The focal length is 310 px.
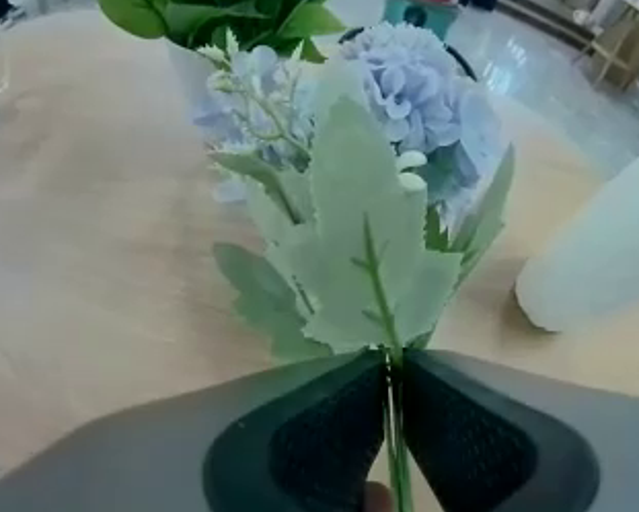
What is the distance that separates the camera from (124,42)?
314 millimetres

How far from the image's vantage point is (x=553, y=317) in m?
0.190

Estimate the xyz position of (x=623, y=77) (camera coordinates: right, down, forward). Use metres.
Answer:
(2.598, -1.480, 1.589)

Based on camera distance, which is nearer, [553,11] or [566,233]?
[566,233]

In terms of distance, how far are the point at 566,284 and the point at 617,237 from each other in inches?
1.99

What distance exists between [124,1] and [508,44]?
250.7cm

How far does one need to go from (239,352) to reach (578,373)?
24.8 cm

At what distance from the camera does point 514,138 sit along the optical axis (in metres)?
0.314

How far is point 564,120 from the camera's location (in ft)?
4.045

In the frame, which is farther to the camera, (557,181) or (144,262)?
(557,181)

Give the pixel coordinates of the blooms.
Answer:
[405,105]

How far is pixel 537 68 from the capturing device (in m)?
1.507

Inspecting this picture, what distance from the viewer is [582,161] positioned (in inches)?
12.41

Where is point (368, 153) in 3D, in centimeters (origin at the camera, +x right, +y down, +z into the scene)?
(1.3, -2.9, 8.4)

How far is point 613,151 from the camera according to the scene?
3.874ft

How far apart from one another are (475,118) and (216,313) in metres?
0.181

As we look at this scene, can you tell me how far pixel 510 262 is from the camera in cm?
23.3
